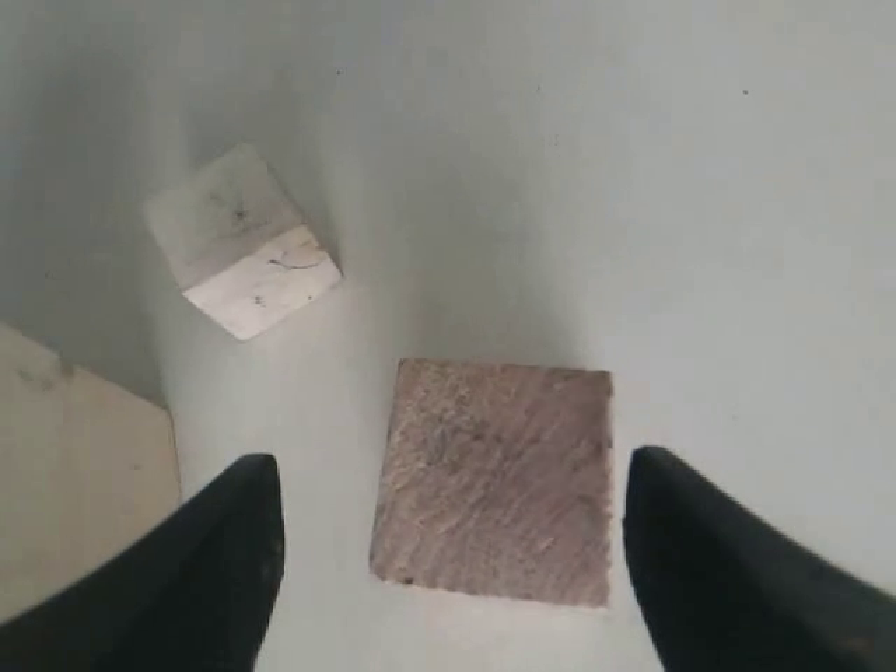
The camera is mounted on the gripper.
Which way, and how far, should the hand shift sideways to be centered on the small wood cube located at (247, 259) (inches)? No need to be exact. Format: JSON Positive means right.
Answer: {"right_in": -2}
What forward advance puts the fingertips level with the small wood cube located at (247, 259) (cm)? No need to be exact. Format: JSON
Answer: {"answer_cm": 10}
